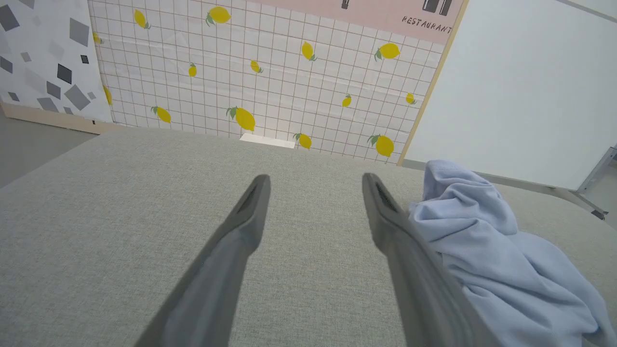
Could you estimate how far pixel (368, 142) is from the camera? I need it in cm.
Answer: 99.6
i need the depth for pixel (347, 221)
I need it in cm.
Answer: 30.4
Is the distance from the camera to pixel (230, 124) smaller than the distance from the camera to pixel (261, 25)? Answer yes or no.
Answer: no
